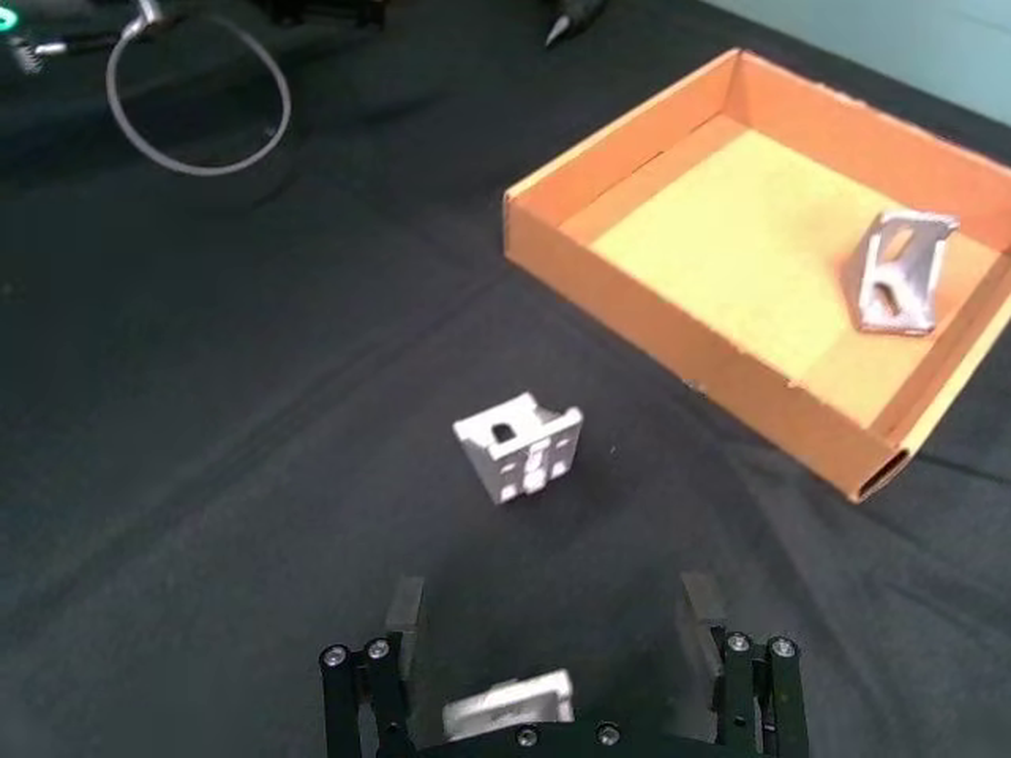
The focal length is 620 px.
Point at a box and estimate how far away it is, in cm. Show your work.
Location: (664, 340)
Edges: (622, 116), (977, 367)
Size in the image = √((977 - 622)² + (367 - 116)²) = 435 px
True size ≈ 20.2 cm
Distance = focal length × true size / size in the image = 620 × 20.2 / 435 = 28.8 cm
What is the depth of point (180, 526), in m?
0.236
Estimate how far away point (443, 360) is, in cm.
28.4
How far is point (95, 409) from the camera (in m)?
0.265
